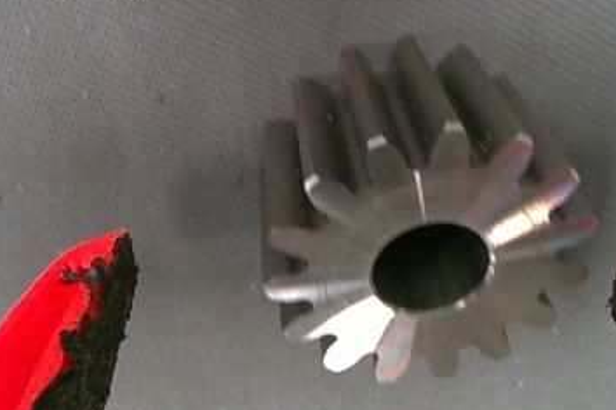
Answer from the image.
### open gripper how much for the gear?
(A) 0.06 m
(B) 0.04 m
(B) 0.04 m

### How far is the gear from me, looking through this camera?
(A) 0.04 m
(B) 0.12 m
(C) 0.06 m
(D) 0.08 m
(D) 0.08 m

